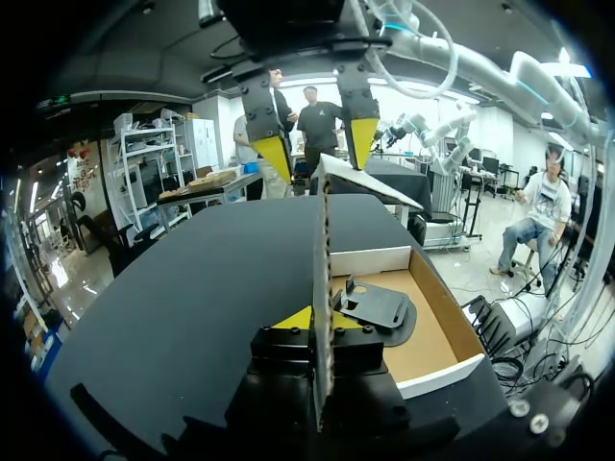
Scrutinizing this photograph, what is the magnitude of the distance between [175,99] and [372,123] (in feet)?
15.022

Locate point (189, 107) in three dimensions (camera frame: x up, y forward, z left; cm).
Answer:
(297.7, 323.0, 288.7)

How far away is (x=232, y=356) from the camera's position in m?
0.182

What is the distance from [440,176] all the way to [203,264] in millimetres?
1965

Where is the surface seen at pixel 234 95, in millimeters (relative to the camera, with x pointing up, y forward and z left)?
(3516, 3817, 2015)

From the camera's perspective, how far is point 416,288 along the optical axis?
258 millimetres

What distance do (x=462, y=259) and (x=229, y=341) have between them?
1.920 m

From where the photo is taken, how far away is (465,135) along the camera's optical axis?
1137 millimetres

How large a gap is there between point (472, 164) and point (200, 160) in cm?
426.0

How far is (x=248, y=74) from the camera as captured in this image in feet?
0.335

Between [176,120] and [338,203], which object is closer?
[338,203]

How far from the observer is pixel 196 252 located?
1.356 feet

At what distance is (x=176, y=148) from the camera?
2547mm

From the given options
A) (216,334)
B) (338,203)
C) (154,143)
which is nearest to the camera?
(216,334)

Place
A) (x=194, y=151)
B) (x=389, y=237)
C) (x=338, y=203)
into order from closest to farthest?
(x=389, y=237) → (x=338, y=203) → (x=194, y=151)

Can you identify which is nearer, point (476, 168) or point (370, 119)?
point (370, 119)

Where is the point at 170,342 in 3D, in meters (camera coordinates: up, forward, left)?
(-0.139, 0.188, 0.192)

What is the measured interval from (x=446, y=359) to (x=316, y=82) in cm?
476.7

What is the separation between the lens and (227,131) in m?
3.966

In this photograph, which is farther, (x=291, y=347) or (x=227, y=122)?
(x=227, y=122)

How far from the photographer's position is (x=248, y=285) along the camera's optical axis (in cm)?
30.0

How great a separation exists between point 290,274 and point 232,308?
0.110 m

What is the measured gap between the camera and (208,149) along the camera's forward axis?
11.339ft
